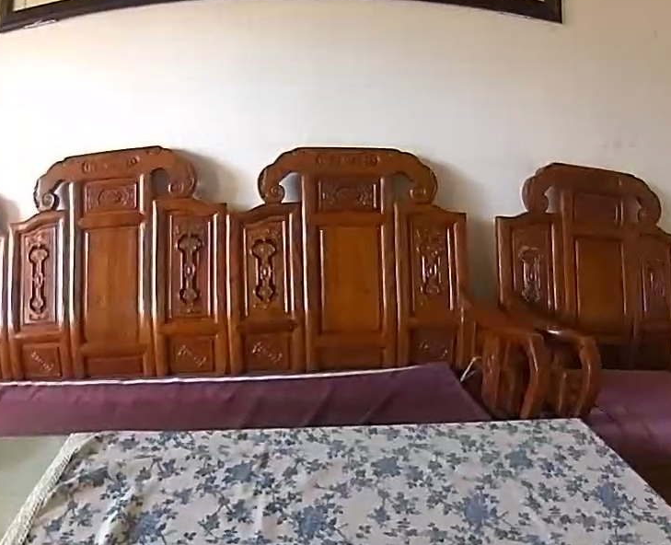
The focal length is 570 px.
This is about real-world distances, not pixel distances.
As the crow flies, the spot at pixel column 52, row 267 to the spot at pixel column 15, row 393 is 0.4 m.
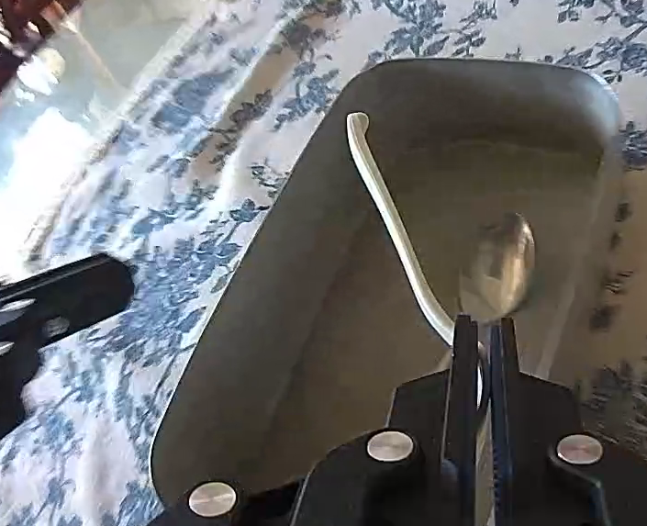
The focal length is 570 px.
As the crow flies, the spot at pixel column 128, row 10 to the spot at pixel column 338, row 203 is 0.5 m.
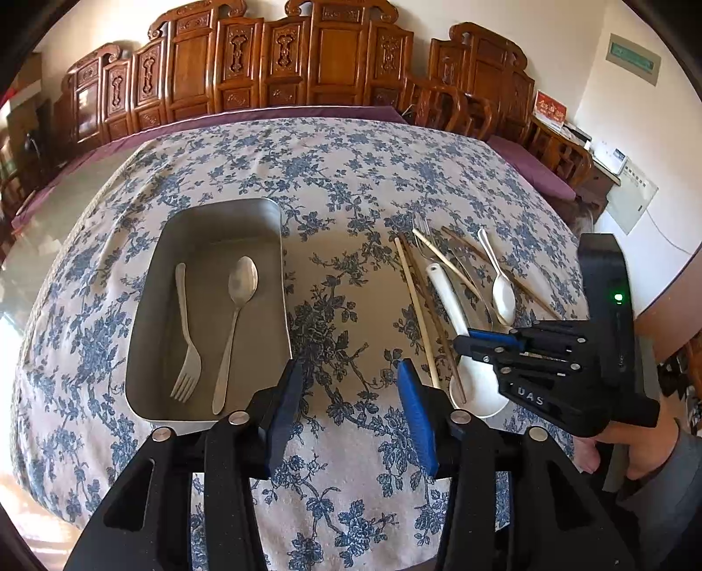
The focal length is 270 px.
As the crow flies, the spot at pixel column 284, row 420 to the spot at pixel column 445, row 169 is 0.5 m.
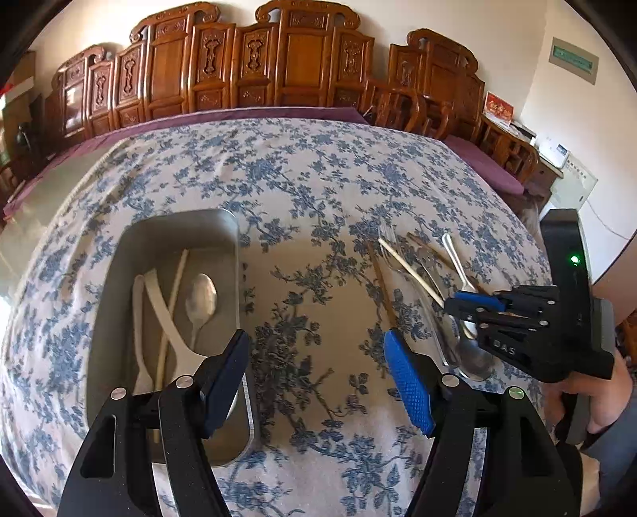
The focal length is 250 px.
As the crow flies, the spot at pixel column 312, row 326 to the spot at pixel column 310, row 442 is 0.1 m.
